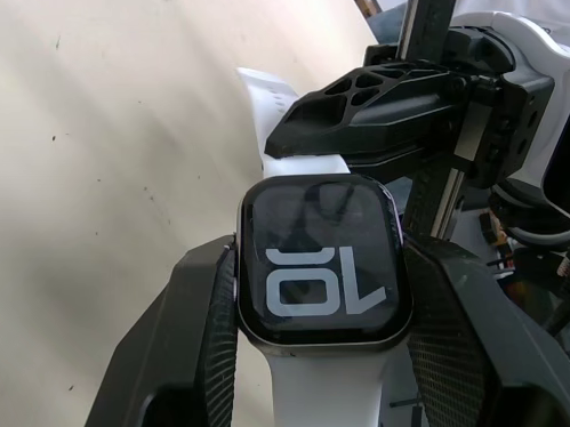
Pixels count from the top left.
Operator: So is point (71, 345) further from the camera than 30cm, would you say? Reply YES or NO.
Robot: NO
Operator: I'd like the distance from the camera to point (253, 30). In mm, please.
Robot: 304mm
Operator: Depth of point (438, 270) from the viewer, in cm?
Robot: 8.0cm
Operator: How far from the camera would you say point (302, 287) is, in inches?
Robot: 3.4in
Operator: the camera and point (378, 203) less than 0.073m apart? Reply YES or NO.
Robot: NO
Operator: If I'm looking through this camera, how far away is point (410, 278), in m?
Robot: 0.090m
